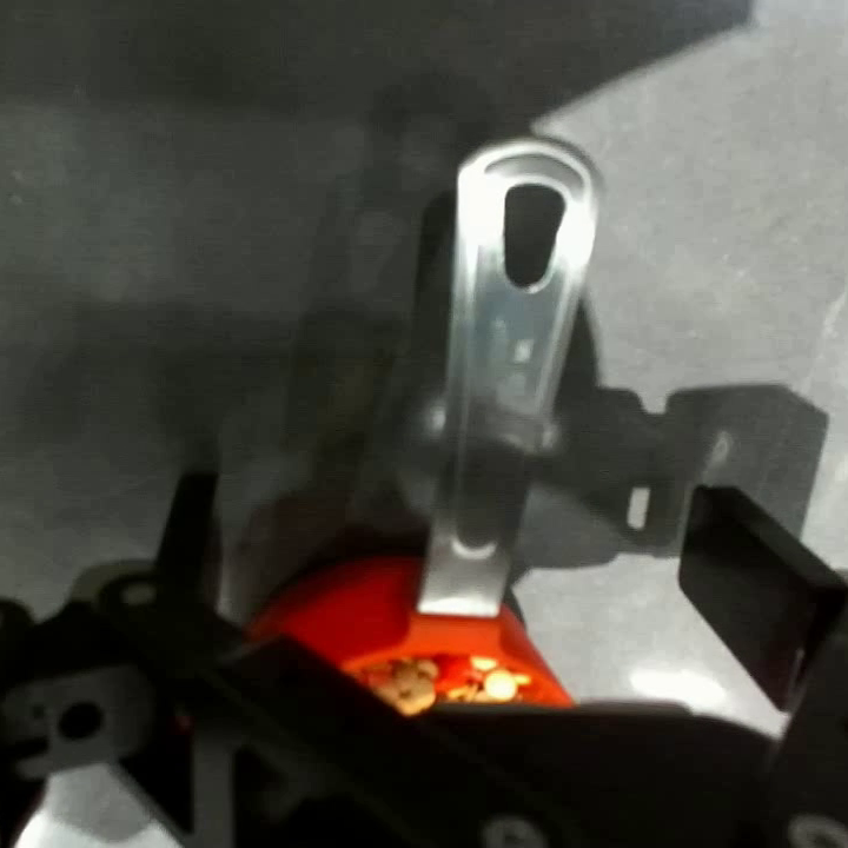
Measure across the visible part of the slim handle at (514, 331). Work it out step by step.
Actual size ≈ 8.0 cm
Opposite edges: (488, 616), (532, 139)
Size in pixels = √((532 - 488)² + (616 - 139)²) = 479 px
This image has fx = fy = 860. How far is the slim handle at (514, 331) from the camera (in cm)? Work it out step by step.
Depth = focal length × actual size / size in pixels = 860 × 8.0 / 479 = 14.4 cm
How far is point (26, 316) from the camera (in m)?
0.14
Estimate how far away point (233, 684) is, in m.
0.09
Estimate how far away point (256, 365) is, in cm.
15.2
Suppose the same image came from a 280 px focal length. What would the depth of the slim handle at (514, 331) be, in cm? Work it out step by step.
Depth = focal length × actual size / size in pixels = 280 × 8.0 / 479 = 4.7 cm
